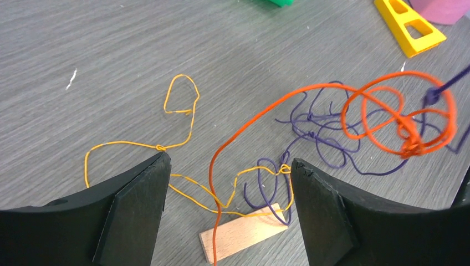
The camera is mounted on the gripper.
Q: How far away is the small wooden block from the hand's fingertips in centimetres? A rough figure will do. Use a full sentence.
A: The distance from the fingertips to the small wooden block is 8 centimetres.
